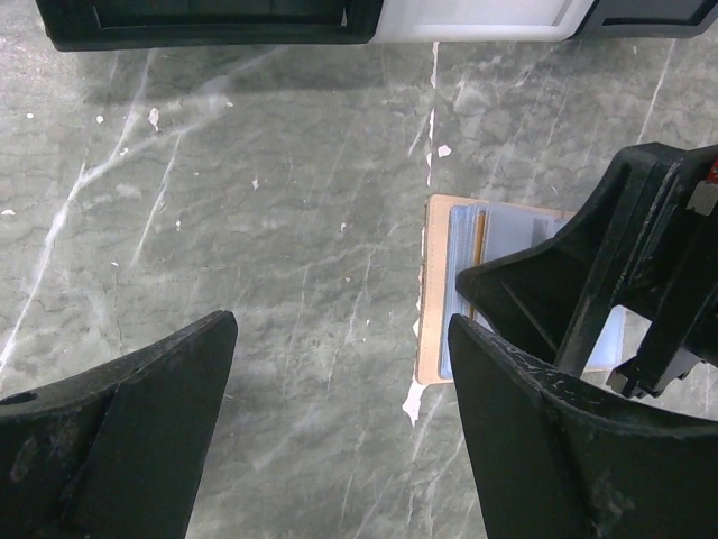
> Kindly provide the distance between the spot at (116,96) and the card holder located at (447,281).
about 18.0 cm
> Which sits closer to the camera, the spot at (56,319) or the card holder located at (447,281), in this frame?
the spot at (56,319)
> The spot at (377,428) or the spot at (673,73), which one's closer?
the spot at (377,428)
> Estimate the extra distance from the camera to the spot at (269,42) compared with the spot at (716,304).
about 3.6 cm
> Estimate the camera's range to the spot at (116,96).
about 17.5 cm
> What's the distance to the spot at (203,250) from the camera position?
about 19.3 cm
> what's the real distance the spot at (716,304) to the spot at (56,319)
about 24.2 cm
